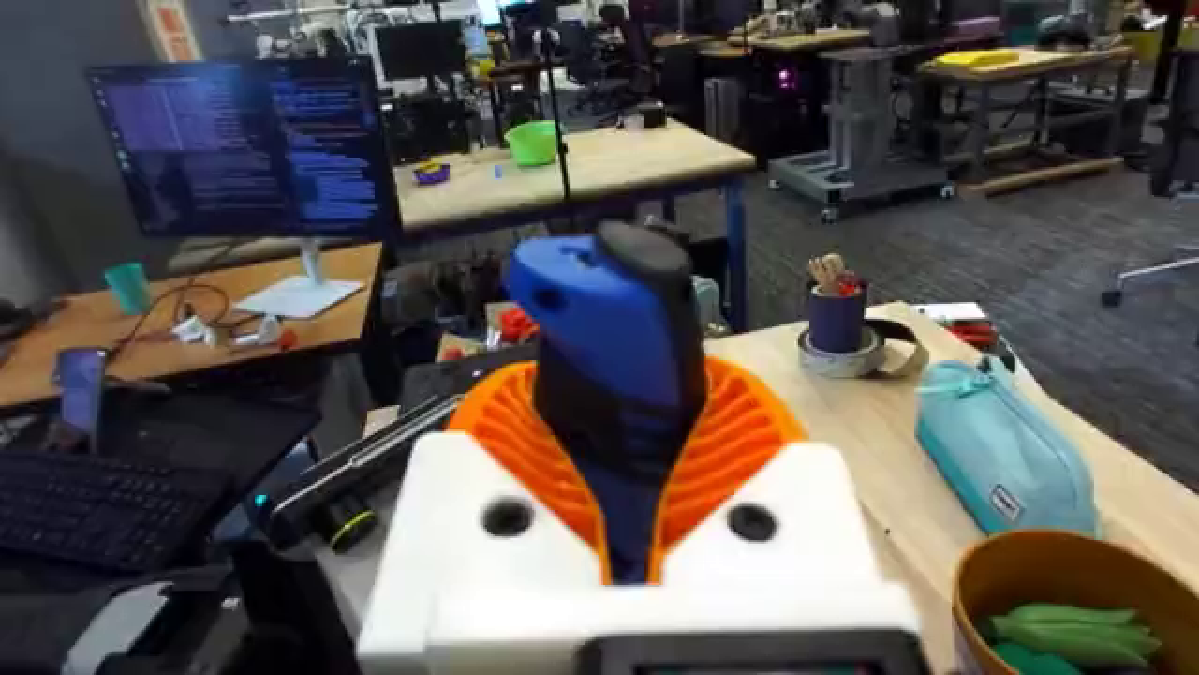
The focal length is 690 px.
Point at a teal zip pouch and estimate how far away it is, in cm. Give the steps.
Pixel: (1003, 460)
Edge pixels: (954, 494), (1053, 424)
Apparent span = sqrt((1053 - 954)**2 + (494 - 424)**2) = 121 px
Real span ~ 10.3 cm
Distance from the camera = focal length * real span / apparent span = 690 * 10.3 / 121 = 58.7 cm
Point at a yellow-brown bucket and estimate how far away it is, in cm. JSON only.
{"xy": [1050, 552], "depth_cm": 46.6}
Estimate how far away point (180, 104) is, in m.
1.176
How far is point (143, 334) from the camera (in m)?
1.221
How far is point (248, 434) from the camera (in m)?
0.848
